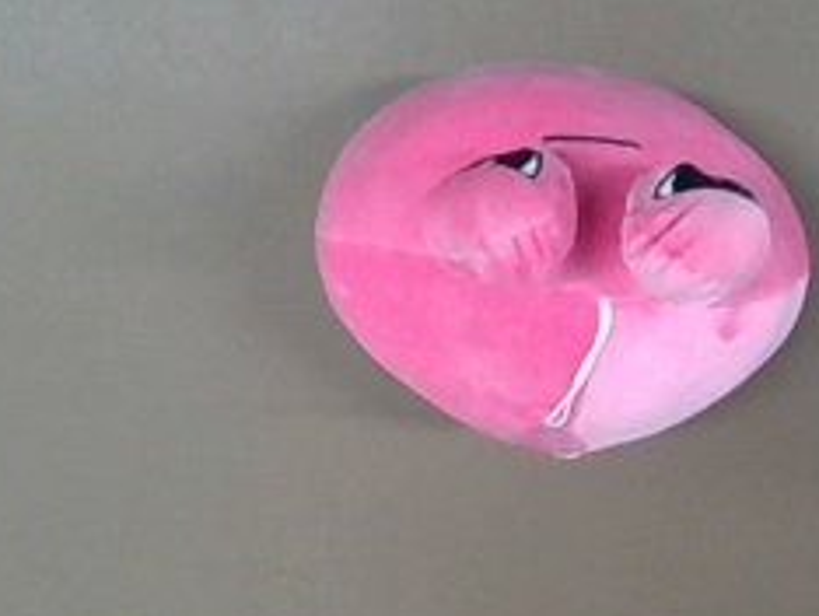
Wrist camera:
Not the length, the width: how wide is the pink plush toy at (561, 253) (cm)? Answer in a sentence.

The pink plush toy at (561, 253) measures 16.9 centimeters across.

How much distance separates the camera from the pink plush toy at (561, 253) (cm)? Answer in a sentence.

From where the picture was taken, the pink plush toy at (561, 253) is about 43.8 centimeters away.

